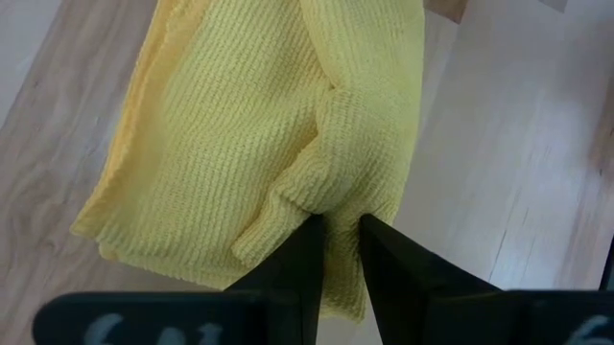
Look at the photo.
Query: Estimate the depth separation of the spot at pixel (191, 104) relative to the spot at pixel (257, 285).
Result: about 35 millimeters
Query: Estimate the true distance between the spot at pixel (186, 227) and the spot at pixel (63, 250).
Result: about 54 millimeters
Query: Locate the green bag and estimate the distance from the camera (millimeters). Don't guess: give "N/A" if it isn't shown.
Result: N/A
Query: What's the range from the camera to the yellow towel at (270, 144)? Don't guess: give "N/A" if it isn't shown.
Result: about 95 millimeters
